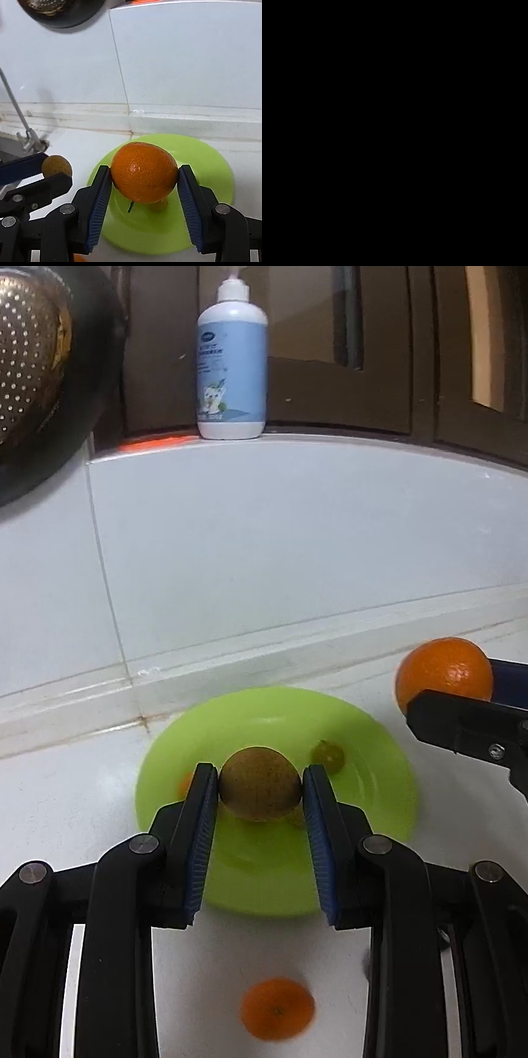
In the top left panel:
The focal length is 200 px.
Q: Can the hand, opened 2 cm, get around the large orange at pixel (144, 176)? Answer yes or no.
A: no
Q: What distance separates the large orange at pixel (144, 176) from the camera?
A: 10.3 cm
